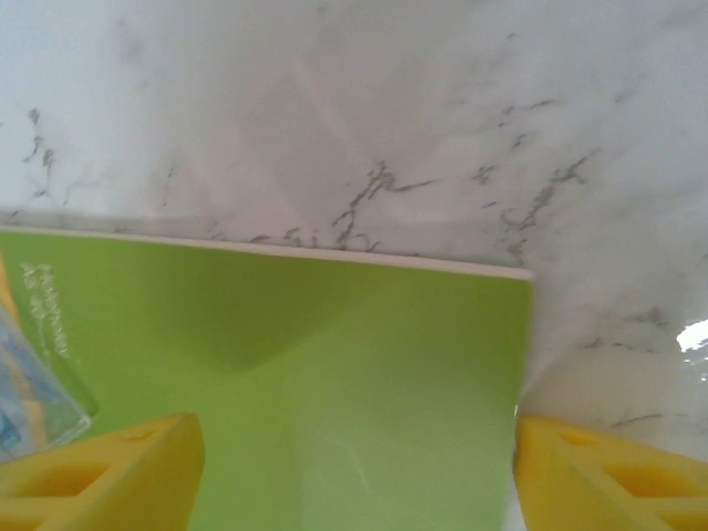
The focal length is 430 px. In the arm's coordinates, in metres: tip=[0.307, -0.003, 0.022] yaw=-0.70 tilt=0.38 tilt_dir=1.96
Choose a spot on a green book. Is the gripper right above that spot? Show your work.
Green book: pixel (332, 354)
Going straight down, the gripper lands at: (370, 410)
Offset right in the image ≈ -0.009 m
Offset up in the image ≈ 0.014 m
Image right, in the arm's axes = (cos(yaw), sin(yaw)) = (cos(-0.70), sin(-0.70)) = (0.765, -0.644)
Image up, in the arm's axes = (-sin(yaw), cos(yaw)) = (0.644, 0.765)
Move = offset right · image right + offset up · image up = -0.009 · (0.765, -0.644) + 0.014 · (0.644, 0.765) = (0.002, 0.017) m
Goal = tip + move = (0.307, -0.003) + (0.002, 0.017) = (0.309, 0.014) m
Length of the move = √(0.002² + 0.017²) = 0.017 m
Lined up (within 0.02 m)? 0.017 < 0.02, so yes
